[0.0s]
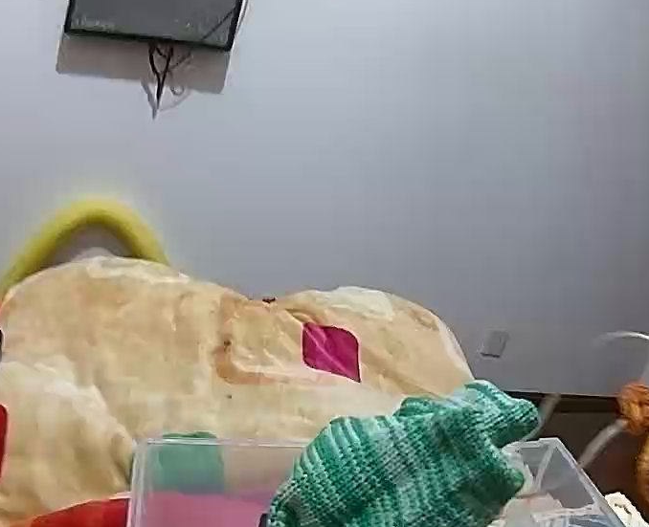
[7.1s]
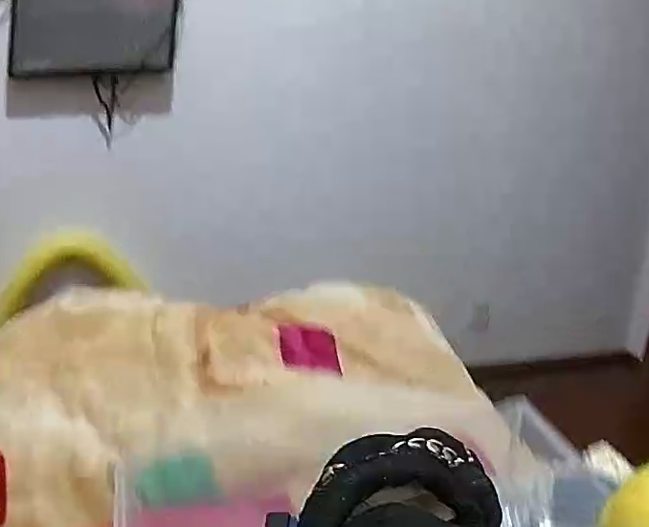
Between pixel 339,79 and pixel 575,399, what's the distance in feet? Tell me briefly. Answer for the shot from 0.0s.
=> roughly 5 ft
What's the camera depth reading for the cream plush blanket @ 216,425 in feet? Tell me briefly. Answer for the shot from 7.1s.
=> Roughly 2 ft from the viewpoint.
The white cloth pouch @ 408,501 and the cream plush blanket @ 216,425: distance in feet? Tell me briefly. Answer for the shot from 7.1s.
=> The distance is about 2 ft.
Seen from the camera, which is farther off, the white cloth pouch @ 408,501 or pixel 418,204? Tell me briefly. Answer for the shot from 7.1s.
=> pixel 418,204
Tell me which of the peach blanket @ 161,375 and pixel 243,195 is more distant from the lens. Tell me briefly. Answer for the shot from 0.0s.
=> pixel 243,195
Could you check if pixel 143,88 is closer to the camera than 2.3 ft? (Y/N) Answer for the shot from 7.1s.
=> N
